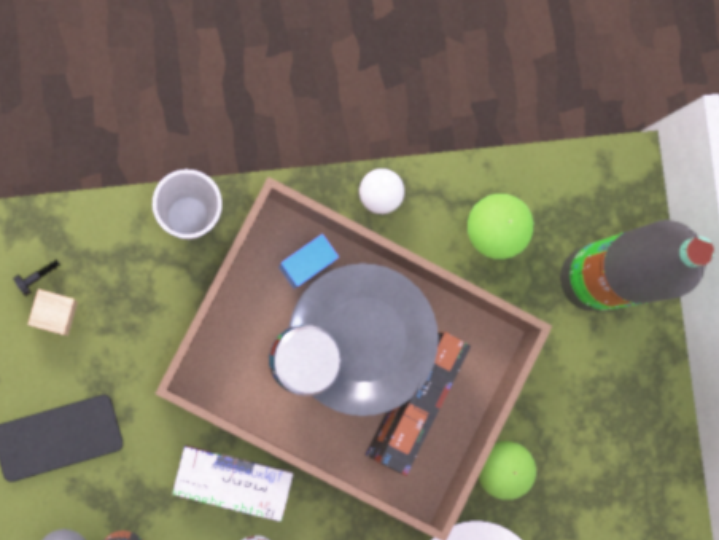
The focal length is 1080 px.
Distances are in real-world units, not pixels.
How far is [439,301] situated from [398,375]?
0.448 feet

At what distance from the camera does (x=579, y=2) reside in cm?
251.5

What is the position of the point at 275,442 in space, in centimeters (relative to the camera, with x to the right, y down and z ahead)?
(-10.7, 22.1, 137.6)

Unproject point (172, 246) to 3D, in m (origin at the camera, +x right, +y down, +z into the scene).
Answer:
(-0.241, -0.031, 1.384)

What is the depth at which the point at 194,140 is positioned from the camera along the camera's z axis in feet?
7.729

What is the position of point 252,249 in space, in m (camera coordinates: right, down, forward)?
(-0.139, -0.027, 1.396)

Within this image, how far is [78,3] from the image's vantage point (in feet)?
7.704

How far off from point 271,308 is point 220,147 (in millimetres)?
1039

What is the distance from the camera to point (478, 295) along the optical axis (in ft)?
4.460

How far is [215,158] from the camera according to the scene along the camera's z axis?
7.738 feet

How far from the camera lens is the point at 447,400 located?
1414 millimetres

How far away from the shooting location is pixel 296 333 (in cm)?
129.7

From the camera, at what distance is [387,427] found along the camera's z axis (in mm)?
1352

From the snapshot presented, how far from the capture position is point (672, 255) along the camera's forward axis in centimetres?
118.1
